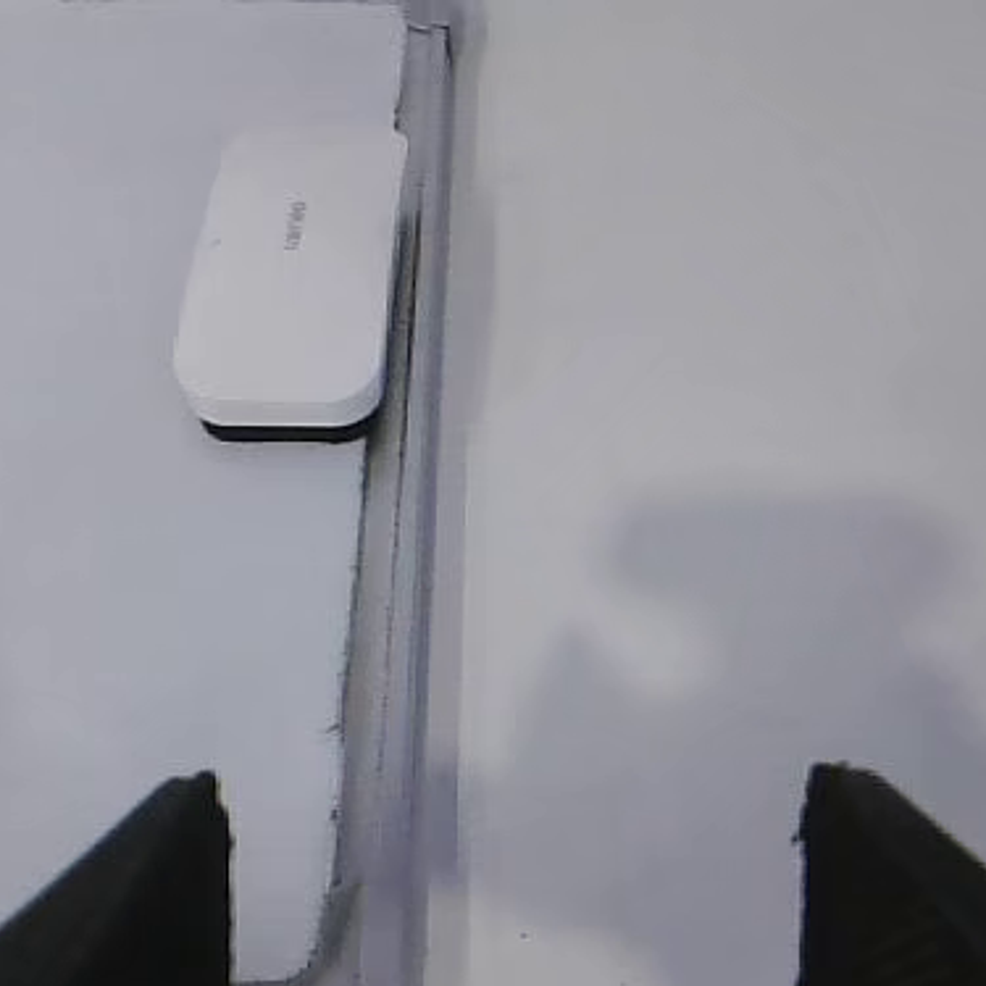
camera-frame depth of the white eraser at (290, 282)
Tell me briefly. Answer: Estimated at 40 centimeters.
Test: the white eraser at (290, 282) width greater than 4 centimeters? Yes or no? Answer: Yes.
